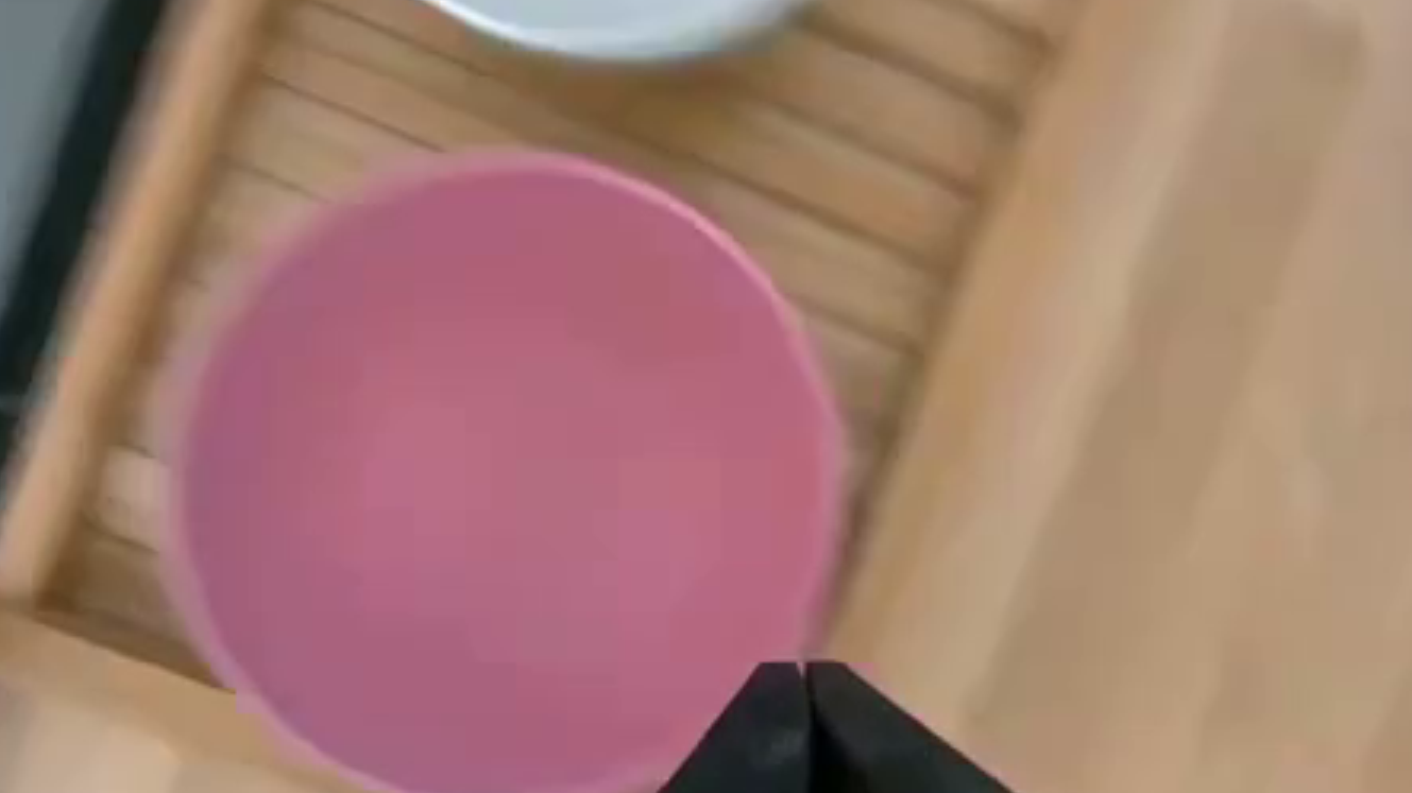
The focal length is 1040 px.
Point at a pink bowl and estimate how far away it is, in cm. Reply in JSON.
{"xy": [498, 472], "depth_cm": 27.2}
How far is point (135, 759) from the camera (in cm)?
31.6
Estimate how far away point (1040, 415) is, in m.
0.338
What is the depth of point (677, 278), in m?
0.258
